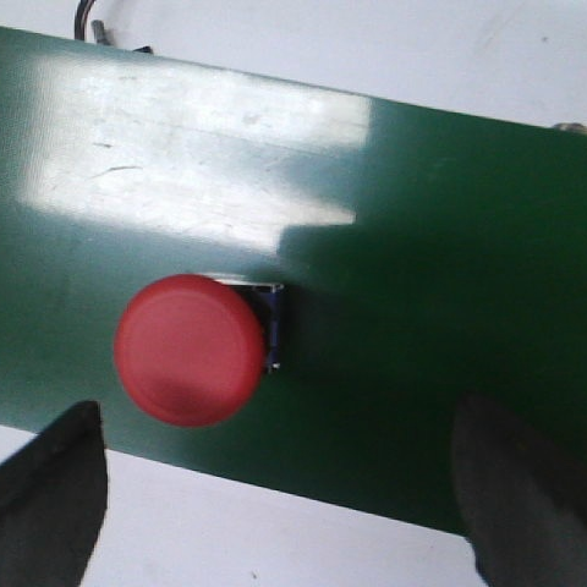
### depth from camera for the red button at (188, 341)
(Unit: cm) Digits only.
14.0

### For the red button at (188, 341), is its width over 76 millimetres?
No

